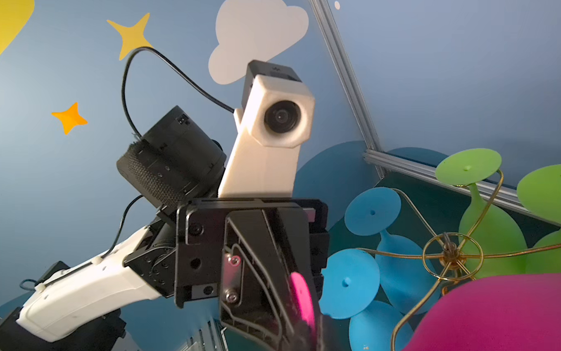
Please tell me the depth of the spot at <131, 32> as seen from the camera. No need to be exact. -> ~64 cm
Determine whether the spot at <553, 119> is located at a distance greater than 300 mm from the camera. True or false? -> true
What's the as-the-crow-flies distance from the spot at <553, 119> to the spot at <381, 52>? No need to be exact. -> ~38 cm
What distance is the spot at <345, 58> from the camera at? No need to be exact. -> ~80 cm
